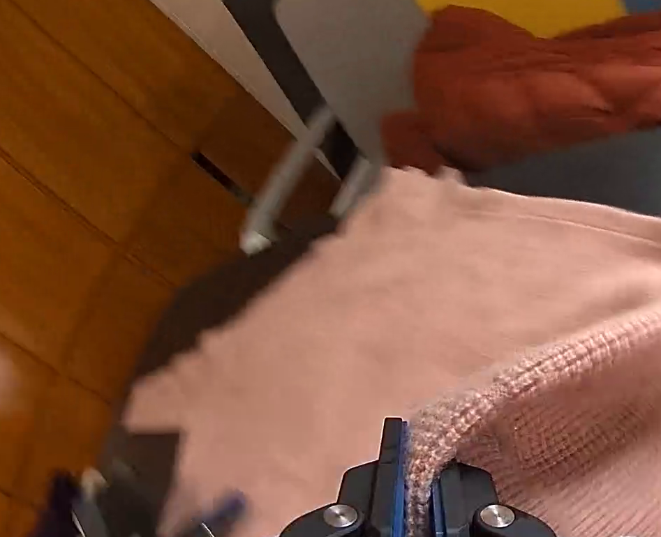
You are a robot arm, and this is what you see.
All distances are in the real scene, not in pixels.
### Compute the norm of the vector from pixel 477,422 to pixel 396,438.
2.1 cm

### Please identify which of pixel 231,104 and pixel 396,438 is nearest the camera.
Pixel 396,438

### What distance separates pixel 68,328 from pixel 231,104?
95.8 cm

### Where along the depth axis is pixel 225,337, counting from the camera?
60.0 cm

